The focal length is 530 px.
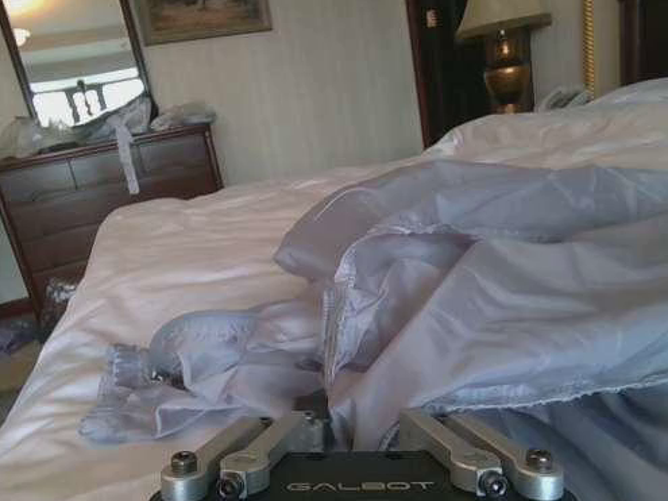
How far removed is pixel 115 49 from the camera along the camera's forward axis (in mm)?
3175

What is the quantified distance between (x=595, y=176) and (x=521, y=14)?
7.938 ft

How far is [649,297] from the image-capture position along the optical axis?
216 millimetres

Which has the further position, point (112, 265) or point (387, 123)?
point (387, 123)

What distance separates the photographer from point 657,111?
1.078 m

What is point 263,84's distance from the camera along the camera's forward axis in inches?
140.30

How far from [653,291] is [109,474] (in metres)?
0.260

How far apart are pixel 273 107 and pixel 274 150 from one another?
28.2 cm

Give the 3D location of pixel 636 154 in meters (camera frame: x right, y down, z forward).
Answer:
(0.487, -0.154, 0.880)

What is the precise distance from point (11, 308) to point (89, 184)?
3.446 ft

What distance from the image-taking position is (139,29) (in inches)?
127.16

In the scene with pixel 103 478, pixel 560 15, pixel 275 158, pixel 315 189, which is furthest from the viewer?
pixel 275 158

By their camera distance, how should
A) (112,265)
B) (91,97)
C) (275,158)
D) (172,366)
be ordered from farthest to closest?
(275,158) → (91,97) → (112,265) → (172,366)

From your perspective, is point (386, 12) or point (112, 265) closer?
point (112, 265)

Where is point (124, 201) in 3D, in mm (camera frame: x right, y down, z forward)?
(-1149, -266, 2895)

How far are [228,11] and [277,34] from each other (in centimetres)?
33.6

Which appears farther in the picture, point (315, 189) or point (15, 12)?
point (15, 12)

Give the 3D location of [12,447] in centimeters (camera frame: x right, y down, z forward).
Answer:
(-19.5, 12.0, 30.7)

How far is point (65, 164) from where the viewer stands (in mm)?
2770

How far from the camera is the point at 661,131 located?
1024 millimetres

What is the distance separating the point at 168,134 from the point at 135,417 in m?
2.851

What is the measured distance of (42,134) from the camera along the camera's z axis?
2.770 m

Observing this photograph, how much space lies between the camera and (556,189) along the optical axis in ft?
1.145
